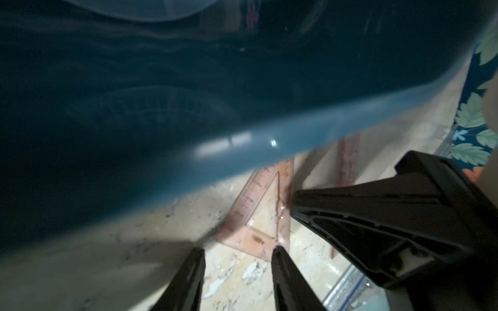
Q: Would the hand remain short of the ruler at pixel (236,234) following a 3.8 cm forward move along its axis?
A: no
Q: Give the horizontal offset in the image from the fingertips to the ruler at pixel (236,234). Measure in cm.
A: left 0.4 cm
